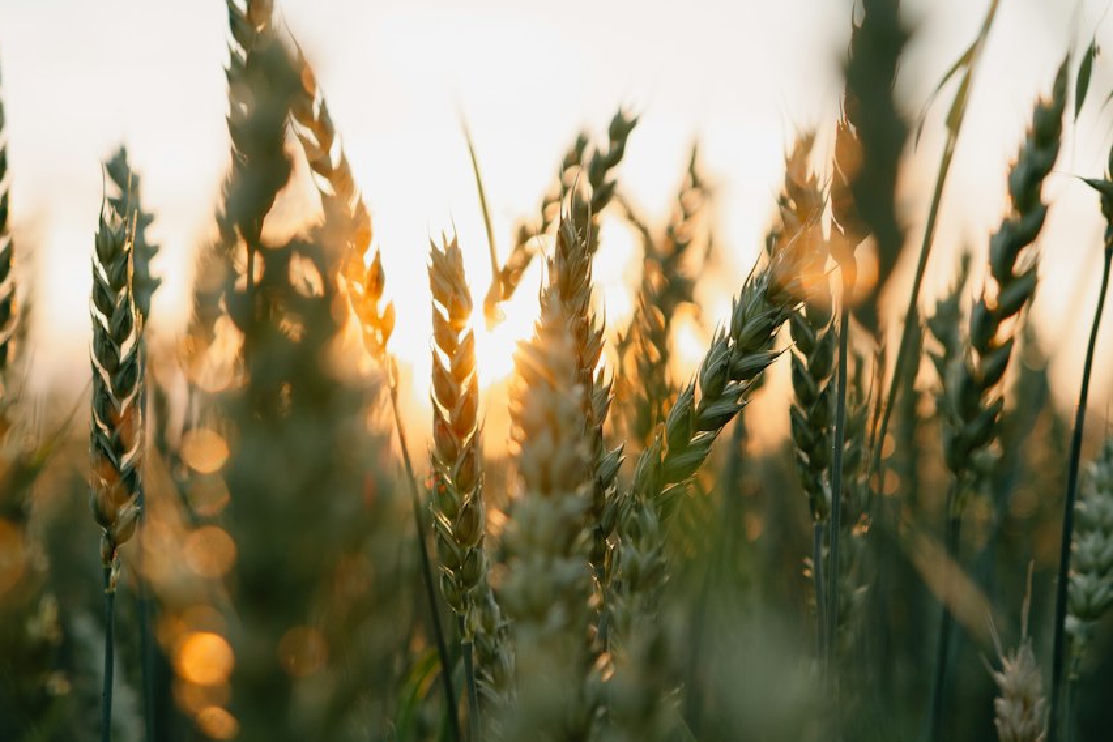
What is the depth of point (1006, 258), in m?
0.484
